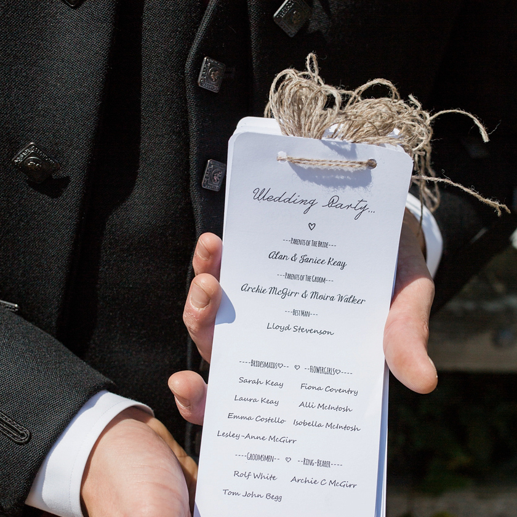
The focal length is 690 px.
Depth reading at the white shirt cuff at x=74, y=457?
approximately 0.357 m
depth from camera for the white wedding program card at x=298, y=352
approximately 0.339 m
Estimate, in the real 3D scene, the distance from point x=144, y=181 to point x=20, y=80.
approximately 0.083 m
